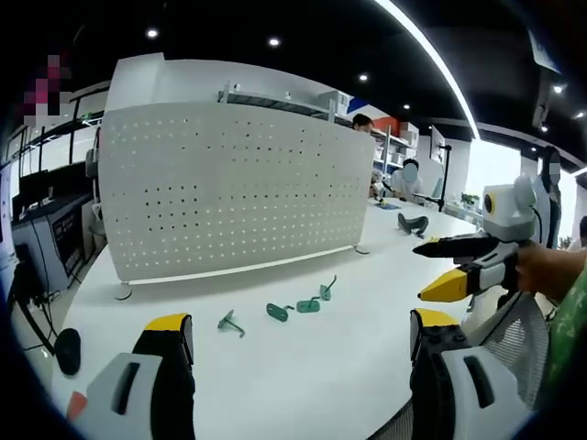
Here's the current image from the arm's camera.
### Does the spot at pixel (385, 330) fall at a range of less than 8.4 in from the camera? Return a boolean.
False

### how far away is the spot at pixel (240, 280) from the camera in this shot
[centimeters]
40.7

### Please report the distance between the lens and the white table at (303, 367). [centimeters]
22.0

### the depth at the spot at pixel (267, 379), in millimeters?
194

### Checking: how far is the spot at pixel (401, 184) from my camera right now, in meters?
1.950

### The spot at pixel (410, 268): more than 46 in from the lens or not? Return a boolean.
False

